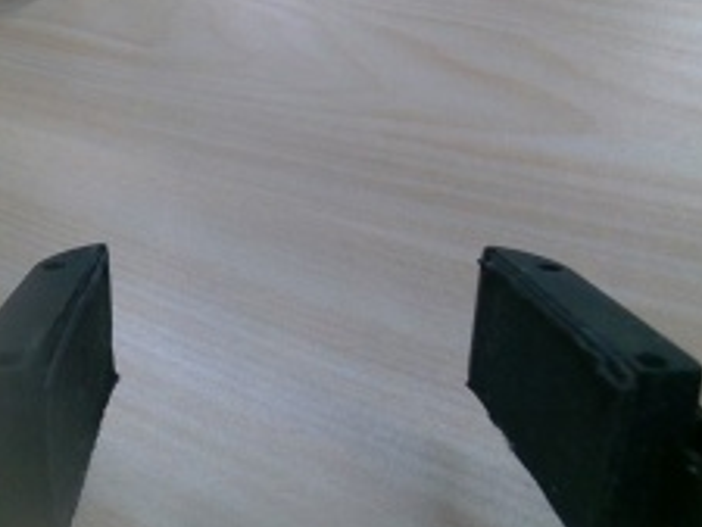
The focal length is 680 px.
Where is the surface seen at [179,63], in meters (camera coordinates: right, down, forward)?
(-0.052, -0.061, 0.199)

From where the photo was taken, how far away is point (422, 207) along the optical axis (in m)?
0.169

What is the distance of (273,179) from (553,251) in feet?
0.225

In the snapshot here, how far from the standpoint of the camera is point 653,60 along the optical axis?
0.637 feet

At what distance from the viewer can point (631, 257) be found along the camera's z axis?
0.161m

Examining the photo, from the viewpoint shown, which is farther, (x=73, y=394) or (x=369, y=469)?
(x=369, y=469)

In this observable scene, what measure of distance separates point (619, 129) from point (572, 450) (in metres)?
0.120

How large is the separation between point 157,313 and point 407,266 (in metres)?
0.058

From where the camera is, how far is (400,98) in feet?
0.618

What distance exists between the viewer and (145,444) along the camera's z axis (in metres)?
0.136

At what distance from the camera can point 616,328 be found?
0.082m

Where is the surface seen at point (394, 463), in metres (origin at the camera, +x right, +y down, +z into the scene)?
(0.008, 0.039, 0.135)

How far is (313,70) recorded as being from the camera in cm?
19.6

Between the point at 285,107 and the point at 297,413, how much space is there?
0.088 meters

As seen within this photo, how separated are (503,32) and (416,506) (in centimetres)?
13.5

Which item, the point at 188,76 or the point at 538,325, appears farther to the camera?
the point at 188,76

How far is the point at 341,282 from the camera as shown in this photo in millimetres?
158

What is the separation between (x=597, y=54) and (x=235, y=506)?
151mm

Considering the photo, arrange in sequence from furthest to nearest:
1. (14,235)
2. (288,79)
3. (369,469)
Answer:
(288,79) > (14,235) > (369,469)

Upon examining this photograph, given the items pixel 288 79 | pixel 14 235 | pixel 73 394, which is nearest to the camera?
pixel 73 394

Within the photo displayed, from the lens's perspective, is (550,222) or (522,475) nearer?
(522,475)

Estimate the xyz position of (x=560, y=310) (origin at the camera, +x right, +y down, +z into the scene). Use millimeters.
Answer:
(24, 6, 86)

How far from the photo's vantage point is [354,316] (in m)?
0.153
